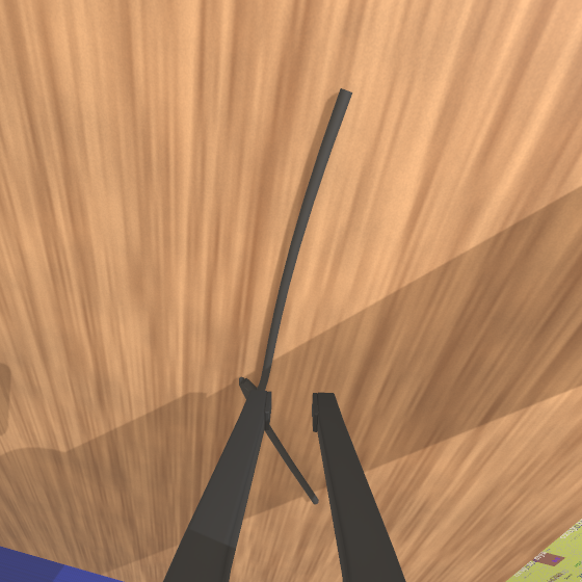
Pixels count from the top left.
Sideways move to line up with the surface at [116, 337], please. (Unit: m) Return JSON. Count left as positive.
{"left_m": 0.10}
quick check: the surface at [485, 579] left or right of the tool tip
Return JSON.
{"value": "right"}
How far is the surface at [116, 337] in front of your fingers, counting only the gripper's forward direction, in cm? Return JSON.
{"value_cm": 4}
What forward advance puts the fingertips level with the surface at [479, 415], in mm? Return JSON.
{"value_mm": 21}
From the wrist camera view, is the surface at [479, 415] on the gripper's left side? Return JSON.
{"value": false}
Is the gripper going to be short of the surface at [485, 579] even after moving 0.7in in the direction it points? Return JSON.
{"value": true}
